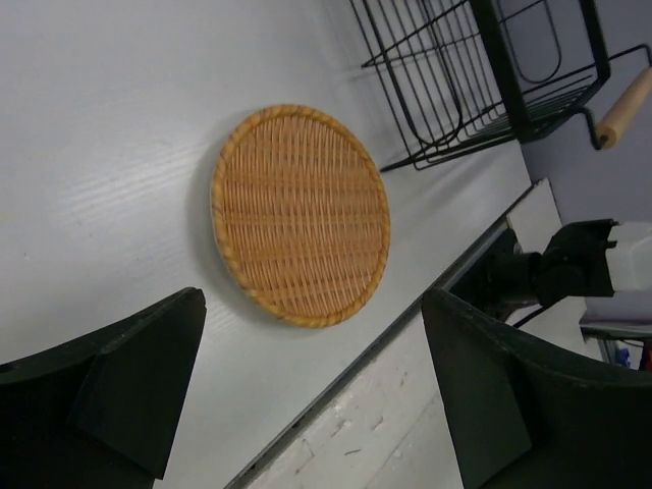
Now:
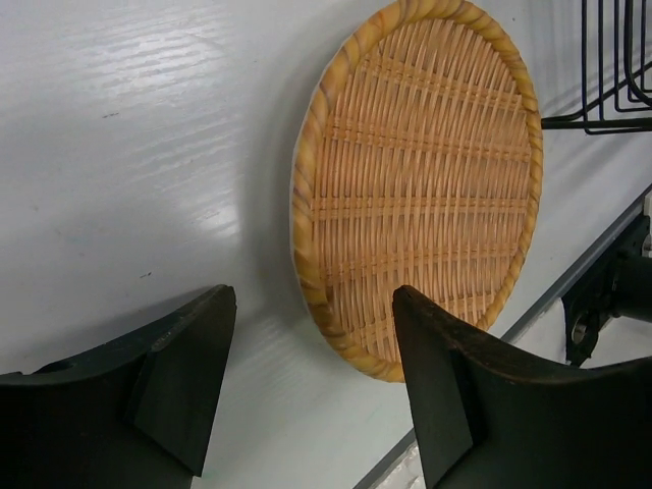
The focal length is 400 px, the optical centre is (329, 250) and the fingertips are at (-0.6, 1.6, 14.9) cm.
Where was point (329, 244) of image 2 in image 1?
[239, 238]
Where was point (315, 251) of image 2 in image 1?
[230, 241]
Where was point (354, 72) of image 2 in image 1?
[239, 147]
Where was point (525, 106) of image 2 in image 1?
[361, 156]
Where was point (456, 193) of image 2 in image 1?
[327, 212]
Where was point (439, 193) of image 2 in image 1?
[314, 212]
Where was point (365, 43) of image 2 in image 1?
[242, 132]
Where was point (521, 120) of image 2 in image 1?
[361, 165]
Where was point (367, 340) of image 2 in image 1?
[274, 298]
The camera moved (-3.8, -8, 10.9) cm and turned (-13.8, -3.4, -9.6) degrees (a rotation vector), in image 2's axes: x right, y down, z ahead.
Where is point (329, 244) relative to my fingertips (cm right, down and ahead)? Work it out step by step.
Match in image 1: (239, 238)
Lens distortion: small
Without the rotation = (239, 238) rotated by (13.8, 3.4, 9.6) degrees = (272, 126)
Shift in y = 126 - 244 = -118 px
Pixels from centre = 126 - 250 = -124 px
Depth = (focal length * move down - pixels from centre * move ahead) / shift = (400 * (-8) - (-124) * 10.9) / (-118) = (-3200 - (-1351.6)) / (-118) = -1848.4 / (-118) = 15.7 cm
Right of the camera = (x - centre x) * depth / focal length = (329 - 329) * 15.7 / 400 = 0.0 cm
Down from the camera = (y - centre y) * depth / focal length = (244 - 250) * 15.7 / 400 = -0.2 cm
From the fingertips = (right, down, depth) - fingertips = (0.0, -0.2, 15.7) - (-0.6, 1.6, 14.9) = (0.6, -1.8, 0.8) cm
Between the fingers? no
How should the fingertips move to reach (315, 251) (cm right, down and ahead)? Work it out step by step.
Match in image 1: (230, 241)
Lens distortion: small
Without the rotation = (230, 241) rotated by (13.8, 3.4, 9.6) degrees = (263, 128)
Shift in y = 128 - 251 = -123 px
Pixels from centre = 128 - 250 = -122 px
Depth = (focal length * move down - pixels from centre * move ahead) / shift = (400 * (-8) - (-122) * 10.9) / (-123) = (-3200 - (-1329.8)) / (-123) = -1870.2 / (-123) = 15.2 cm
Right of the camera = (x - centre x) * depth / focal length = (315 - 329) * 15.2 / 400 = -0.5 cm
Down from the camera = (y - centre y) * depth / focal length = (251 - 250) * 15.2 / 400 = 0.0 cm
From the fingertips = (right, down, depth) - fingertips = (-0.5, 0.0, 15.2) - (-0.6, 1.6, 14.9) = (0.1, -1.6, 0.3) cm
Between the fingers? maybe
